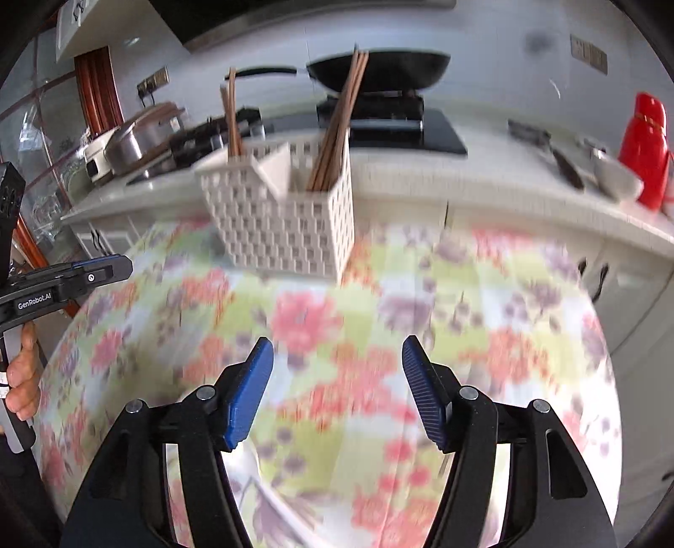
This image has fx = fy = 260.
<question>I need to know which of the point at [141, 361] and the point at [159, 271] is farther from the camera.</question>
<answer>the point at [159, 271]</answer>
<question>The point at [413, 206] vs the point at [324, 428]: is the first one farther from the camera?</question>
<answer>yes</answer>
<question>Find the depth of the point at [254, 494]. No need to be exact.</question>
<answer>about 137 mm</answer>
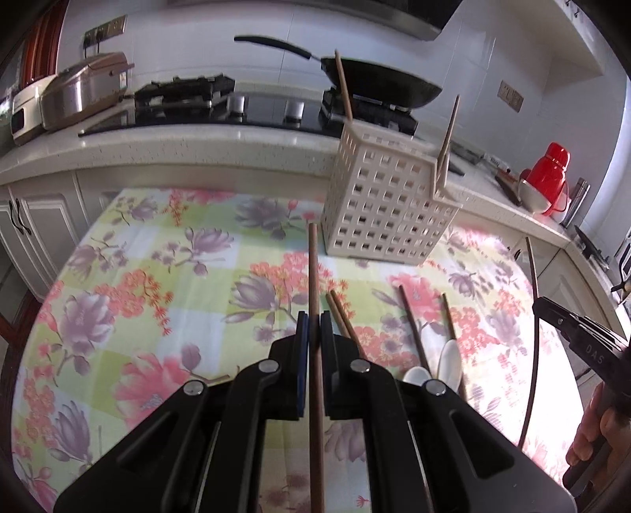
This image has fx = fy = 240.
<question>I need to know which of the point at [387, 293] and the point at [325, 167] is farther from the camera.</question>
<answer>the point at [325, 167]</answer>
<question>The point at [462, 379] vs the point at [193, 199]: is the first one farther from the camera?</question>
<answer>no</answer>
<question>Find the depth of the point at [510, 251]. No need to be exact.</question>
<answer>about 506 mm</answer>
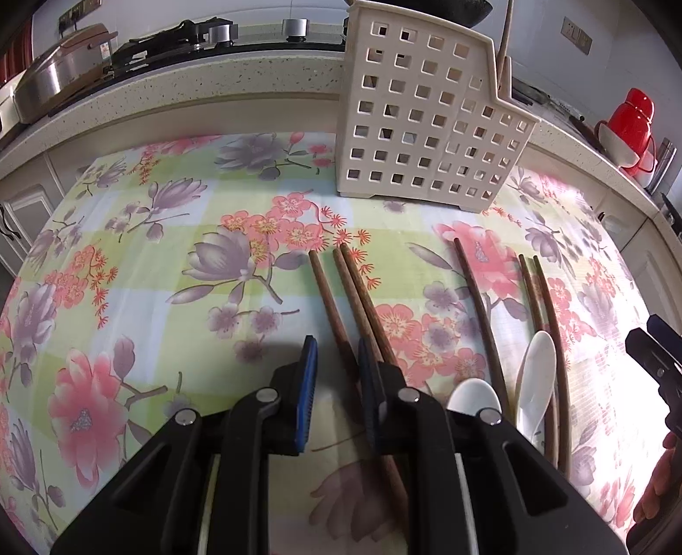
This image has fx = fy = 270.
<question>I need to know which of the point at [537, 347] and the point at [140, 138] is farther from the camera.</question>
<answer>the point at [140, 138]</answer>
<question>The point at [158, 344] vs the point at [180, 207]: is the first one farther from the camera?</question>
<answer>no</answer>
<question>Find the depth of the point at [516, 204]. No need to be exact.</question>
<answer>about 249 mm</answer>
